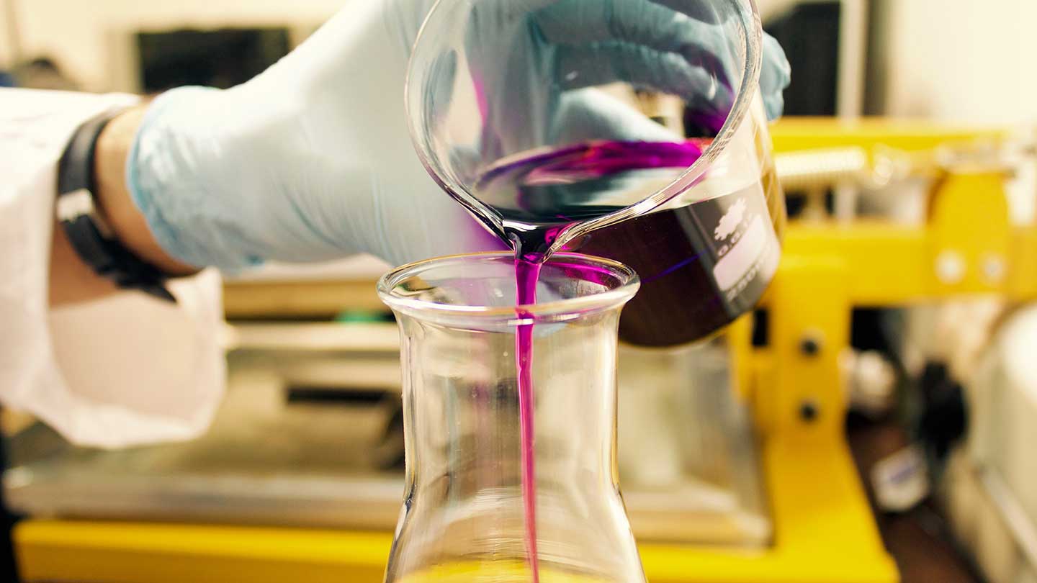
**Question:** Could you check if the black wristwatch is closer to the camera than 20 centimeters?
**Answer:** No.

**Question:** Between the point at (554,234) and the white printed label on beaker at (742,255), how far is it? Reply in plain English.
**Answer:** The actual distance between the white printed label on beaker at (742,255) and the point at (554,234) is close to 6.0 centimeters.

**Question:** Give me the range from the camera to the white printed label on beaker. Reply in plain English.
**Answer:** In camera coordinates, the white printed label on beaker has a depth of 33.4 centimeters.

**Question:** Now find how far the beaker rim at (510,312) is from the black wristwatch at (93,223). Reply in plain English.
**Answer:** The 3D distance between the black wristwatch at (93,223) and the beaker rim at (510,312) comes to 22.7 centimeters.

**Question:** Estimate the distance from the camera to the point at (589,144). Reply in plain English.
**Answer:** The point at (589,144) lies at roughly 38.7 centimeters from the camera.

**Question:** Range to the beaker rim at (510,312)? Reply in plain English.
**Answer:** The beaker rim at (510,312) appears at a camera distance of 26.1 centimeters.

